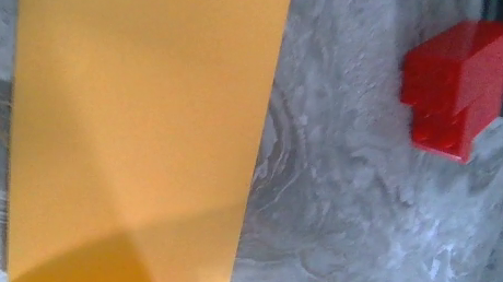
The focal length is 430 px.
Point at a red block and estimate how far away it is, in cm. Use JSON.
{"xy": [455, 74], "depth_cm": 22.6}
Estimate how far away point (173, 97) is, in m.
0.15
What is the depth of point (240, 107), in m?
0.17
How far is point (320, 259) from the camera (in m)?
0.26
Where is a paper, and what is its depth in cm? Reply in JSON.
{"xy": [149, 48], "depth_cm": 13.4}
